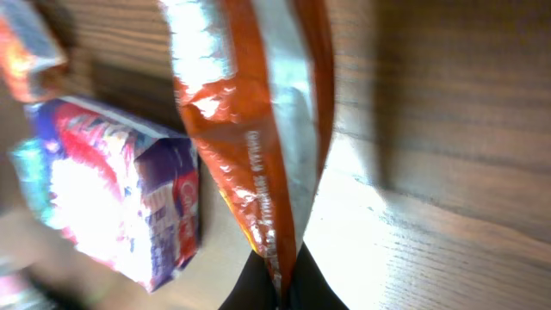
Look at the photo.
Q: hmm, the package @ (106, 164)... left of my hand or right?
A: left
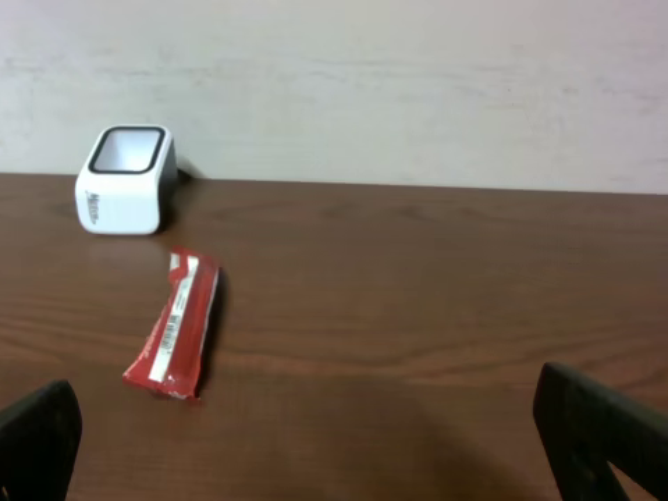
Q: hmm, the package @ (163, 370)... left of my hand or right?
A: left
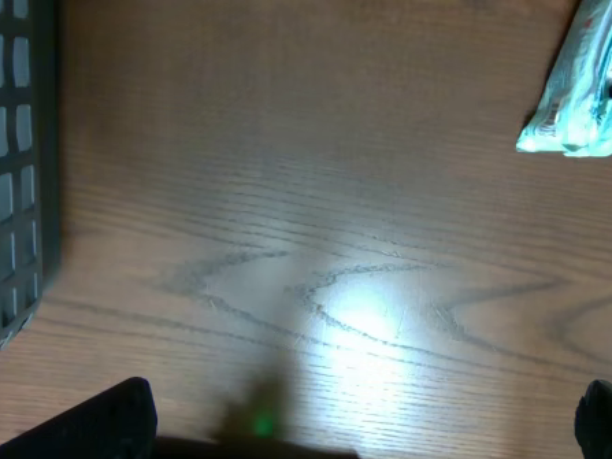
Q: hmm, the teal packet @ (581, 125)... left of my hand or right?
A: right
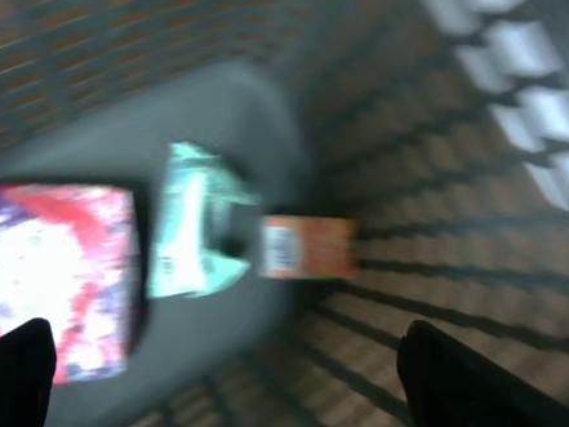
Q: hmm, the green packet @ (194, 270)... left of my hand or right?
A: left
